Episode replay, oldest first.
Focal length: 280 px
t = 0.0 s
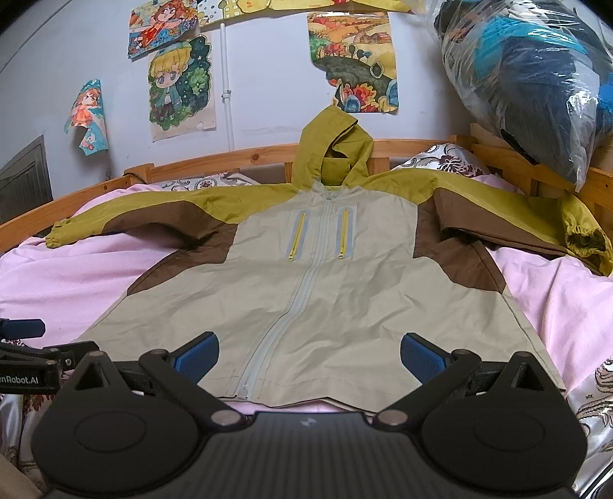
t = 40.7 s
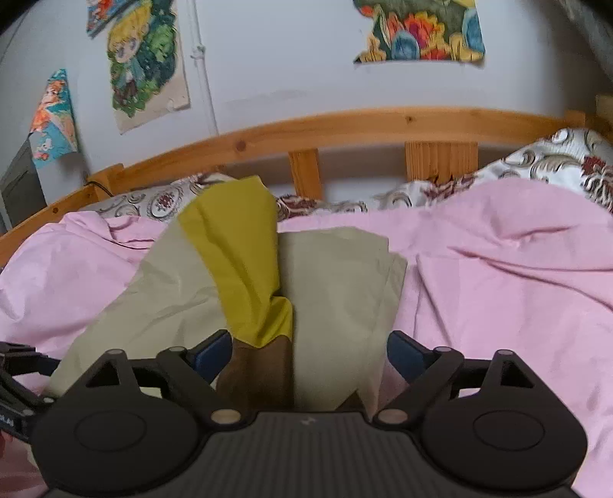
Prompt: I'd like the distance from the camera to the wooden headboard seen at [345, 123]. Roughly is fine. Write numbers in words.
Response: Forty centimetres.

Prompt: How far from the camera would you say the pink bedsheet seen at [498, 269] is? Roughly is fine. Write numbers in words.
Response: Twenty-three centimetres.

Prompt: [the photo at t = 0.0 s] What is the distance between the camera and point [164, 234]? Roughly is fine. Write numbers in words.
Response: Fifty-five centimetres.

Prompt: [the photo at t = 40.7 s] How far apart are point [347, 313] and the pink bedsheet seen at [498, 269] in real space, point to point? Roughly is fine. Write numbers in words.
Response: Sixteen centimetres.

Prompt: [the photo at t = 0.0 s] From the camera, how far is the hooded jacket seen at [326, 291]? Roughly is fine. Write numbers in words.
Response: Thirty-six centimetres.

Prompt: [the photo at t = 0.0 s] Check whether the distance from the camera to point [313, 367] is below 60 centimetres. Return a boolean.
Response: True

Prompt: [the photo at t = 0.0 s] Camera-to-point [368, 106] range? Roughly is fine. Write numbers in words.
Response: Seventy-seven centimetres.

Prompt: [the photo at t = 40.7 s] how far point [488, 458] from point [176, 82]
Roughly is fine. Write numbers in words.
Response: Seventy-one centimetres.

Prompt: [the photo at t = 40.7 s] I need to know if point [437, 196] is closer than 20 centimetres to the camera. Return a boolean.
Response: False

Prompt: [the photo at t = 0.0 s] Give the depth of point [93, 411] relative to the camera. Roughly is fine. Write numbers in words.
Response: Five centimetres.

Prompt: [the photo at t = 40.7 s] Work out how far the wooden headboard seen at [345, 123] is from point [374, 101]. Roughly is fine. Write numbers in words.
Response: Nine centimetres.

